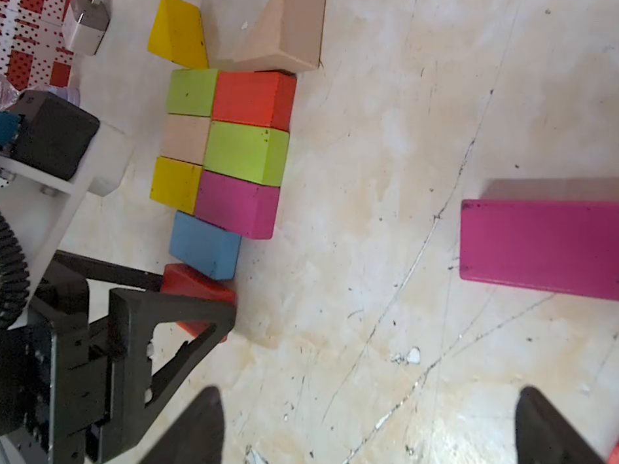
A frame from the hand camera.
Is the width of the flat block column at (x=247, y=154) above 6.6 cm?
no
